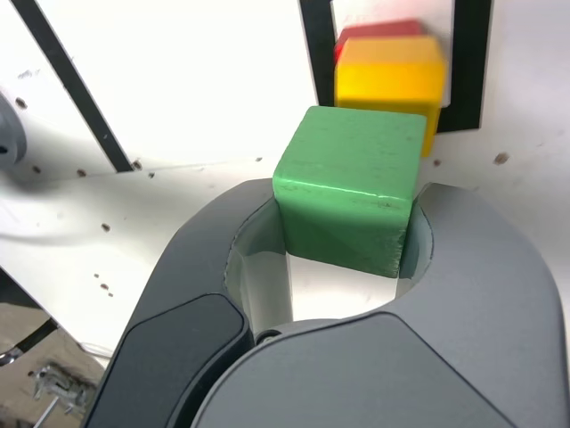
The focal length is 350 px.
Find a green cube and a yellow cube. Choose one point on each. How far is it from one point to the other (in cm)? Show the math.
Green cube: at (345, 176), depth ≈ 9.8 cm
Yellow cube: at (386, 75), depth ≈ 12.8 cm
Gap in the image plane ≈ 4.6 cm
Depth gap = 12.8 − 9.8 = 3.0 cm
Straight-line distance = √(gap in the image plane² + depth gap²) = √(4.6² + 3.0²) = 5.5 cm
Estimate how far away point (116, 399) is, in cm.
6.0
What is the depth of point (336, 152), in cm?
10.5
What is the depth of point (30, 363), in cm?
284.7
